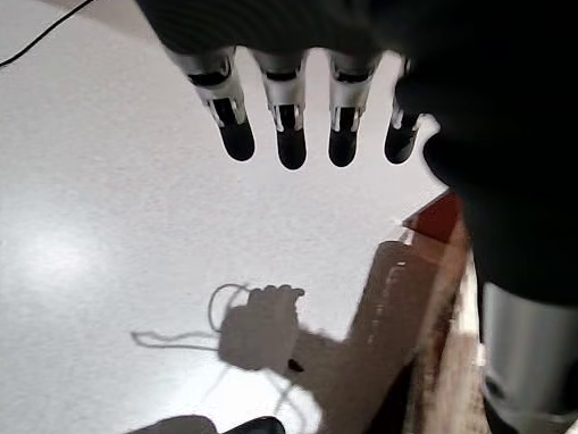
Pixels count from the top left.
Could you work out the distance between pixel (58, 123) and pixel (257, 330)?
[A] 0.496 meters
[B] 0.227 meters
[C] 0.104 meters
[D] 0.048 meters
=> [A]
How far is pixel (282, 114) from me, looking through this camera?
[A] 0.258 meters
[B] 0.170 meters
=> [B]
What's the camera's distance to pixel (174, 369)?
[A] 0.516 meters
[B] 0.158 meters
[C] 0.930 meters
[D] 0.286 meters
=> [A]
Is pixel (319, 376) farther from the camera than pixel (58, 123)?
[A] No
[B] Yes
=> [A]
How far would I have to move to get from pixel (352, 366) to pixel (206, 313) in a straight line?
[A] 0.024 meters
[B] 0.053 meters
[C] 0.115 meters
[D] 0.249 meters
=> [D]
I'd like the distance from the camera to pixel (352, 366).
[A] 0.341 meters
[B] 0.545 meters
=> [B]
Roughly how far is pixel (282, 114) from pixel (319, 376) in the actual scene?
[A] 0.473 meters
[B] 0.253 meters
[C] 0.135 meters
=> [A]
